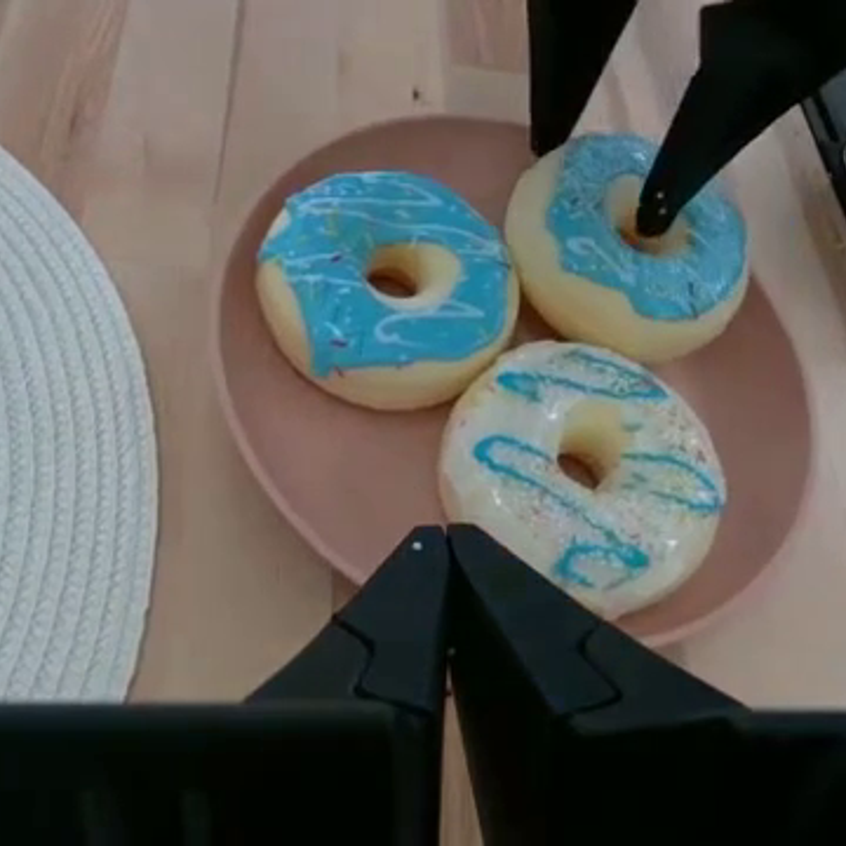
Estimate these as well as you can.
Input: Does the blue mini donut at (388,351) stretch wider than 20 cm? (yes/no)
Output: No.
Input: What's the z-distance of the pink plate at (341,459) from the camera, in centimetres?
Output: 22.3 cm.
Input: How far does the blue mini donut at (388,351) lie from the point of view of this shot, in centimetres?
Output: 21.9 cm.
